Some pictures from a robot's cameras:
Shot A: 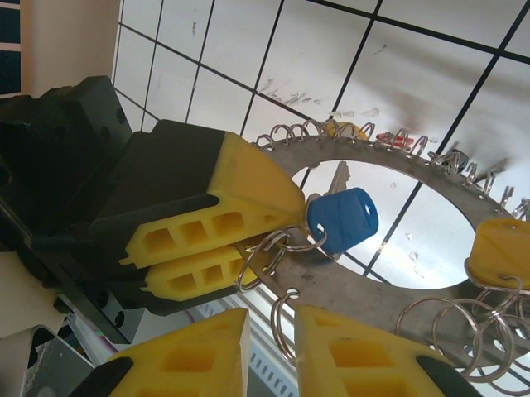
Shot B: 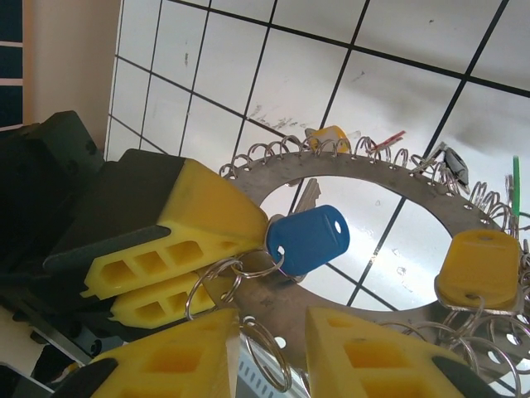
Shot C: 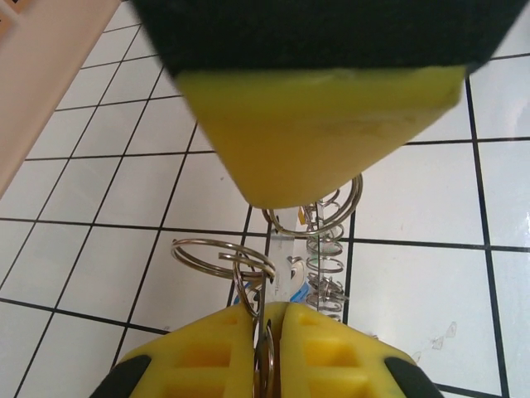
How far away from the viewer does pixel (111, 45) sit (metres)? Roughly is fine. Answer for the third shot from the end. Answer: approx. 0.54 meters
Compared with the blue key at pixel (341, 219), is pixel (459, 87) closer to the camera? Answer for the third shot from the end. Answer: no
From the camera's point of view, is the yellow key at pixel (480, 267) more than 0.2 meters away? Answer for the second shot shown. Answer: no
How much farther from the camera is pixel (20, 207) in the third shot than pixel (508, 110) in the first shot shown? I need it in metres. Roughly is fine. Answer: 0.22 meters
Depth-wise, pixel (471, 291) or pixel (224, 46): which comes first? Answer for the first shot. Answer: pixel (471, 291)
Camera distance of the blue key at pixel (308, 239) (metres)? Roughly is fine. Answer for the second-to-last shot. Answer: approx. 0.12 meters
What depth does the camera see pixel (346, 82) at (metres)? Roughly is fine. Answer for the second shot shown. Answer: approx. 0.30 meters
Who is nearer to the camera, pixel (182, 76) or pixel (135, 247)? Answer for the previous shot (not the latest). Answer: pixel (135, 247)
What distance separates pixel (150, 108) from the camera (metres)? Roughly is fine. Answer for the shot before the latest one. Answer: approx. 0.50 meters
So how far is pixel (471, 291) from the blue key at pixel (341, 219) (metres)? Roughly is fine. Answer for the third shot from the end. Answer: approx. 0.05 meters
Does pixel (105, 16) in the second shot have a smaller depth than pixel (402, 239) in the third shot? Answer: no
